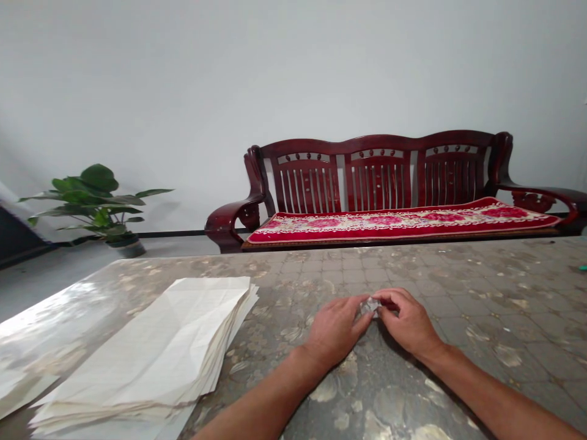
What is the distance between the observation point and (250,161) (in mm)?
1350

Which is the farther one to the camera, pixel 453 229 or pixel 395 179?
pixel 395 179

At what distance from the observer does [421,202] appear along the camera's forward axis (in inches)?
47.57

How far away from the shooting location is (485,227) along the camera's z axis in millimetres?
751

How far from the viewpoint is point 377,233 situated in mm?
875

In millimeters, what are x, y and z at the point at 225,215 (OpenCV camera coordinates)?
(-302, -26, 1003)

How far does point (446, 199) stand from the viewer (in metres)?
1.167

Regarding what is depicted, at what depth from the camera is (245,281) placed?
49.2cm

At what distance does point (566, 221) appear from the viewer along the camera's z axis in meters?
0.621

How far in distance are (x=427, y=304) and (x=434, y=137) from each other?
134.7 centimetres

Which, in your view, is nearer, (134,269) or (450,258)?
(450,258)

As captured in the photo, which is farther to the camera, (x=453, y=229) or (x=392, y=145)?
(x=392, y=145)

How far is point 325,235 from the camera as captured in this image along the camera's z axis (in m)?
0.959

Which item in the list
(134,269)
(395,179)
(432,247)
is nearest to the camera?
(432,247)

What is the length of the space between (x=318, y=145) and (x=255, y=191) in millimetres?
595

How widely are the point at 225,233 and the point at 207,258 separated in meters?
0.294

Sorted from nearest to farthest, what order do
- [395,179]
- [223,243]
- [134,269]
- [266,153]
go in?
[134,269]
[223,243]
[395,179]
[266,153]

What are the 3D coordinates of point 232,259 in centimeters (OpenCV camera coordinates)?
(-18.2, 16.6, 68.0)

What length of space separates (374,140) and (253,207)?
0.967m

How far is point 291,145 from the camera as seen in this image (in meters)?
1.304

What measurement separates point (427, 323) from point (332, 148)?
1293 millimetres

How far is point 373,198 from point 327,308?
1.158 meters

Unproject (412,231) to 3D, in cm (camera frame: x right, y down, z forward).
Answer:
(57.3, 7.5, 83.6)
